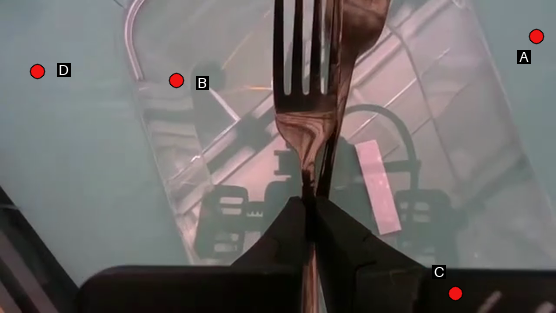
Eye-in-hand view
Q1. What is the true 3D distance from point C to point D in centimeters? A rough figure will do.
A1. roughly 17 cm

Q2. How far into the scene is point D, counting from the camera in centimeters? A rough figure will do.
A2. roughly 13 cm

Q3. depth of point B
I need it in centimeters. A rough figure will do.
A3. roughly 12 cm

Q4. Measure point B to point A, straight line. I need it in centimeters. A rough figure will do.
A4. roughly 15 cm

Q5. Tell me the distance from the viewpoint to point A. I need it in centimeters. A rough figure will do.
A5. roughly 11 cm

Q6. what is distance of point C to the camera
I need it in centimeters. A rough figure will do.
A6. roughly 4 cm

